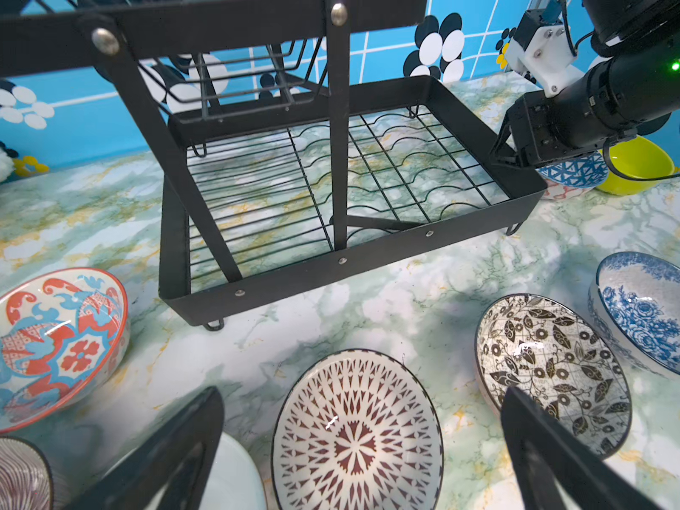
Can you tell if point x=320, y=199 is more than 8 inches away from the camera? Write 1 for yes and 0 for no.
1
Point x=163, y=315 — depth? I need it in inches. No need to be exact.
12 inches
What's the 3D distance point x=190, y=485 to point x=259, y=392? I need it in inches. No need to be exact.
8 inches
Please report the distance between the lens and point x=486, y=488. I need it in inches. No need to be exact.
9 inches
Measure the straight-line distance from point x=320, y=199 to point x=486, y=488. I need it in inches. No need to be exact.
13 inches
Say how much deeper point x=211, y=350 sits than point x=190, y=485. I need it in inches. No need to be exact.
8 inches
